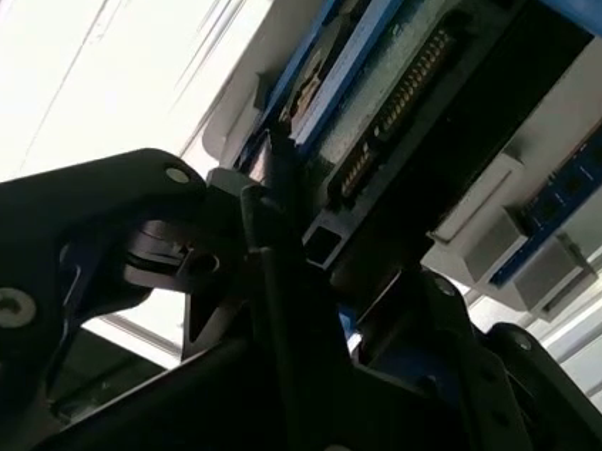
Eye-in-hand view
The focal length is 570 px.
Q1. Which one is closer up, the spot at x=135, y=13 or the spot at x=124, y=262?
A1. The spot at x=124, y=262.

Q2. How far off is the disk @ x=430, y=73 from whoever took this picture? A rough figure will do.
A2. About 106 mm.

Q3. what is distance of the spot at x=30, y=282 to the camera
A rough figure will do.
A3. About 72 mm.

